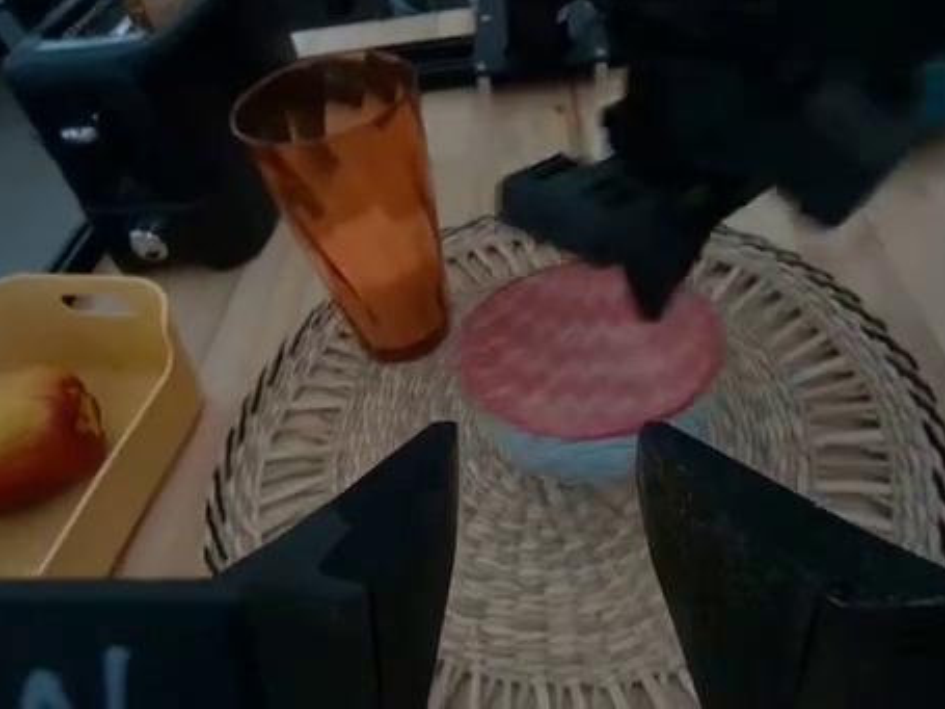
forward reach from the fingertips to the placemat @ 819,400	22.4 centimetres
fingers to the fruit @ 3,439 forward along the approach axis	20.4 centimetres
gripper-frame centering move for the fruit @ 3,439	26.4 centimetres to the left and 10.7 centimetres down
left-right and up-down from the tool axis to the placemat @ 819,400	15.7 centimetres to the right and 9.3 centimetres down
